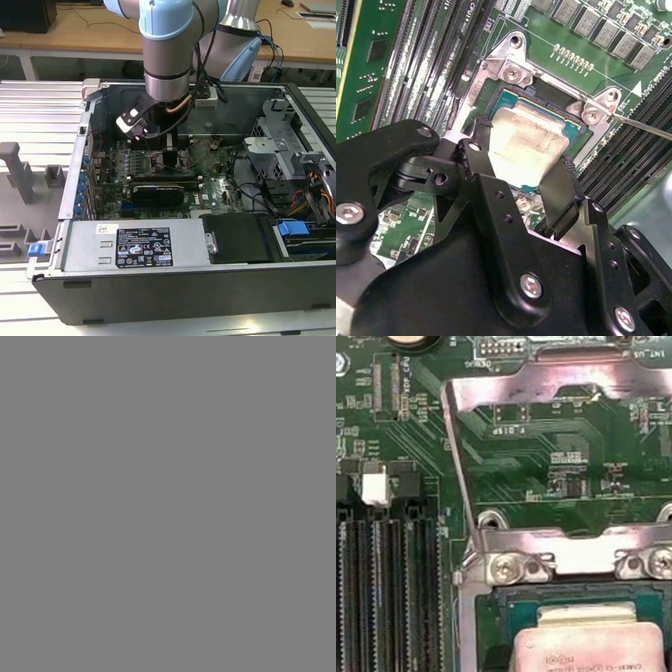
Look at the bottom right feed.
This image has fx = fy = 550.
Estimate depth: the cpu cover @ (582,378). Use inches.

About 6.5 in.

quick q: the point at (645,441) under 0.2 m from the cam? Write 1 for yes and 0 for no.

1

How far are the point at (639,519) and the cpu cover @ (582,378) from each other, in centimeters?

About 4.6 cm.

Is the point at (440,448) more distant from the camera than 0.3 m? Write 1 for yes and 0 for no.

0

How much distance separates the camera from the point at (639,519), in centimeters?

About 16.4 cm.

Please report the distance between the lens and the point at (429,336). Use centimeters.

About 16.6 cm.

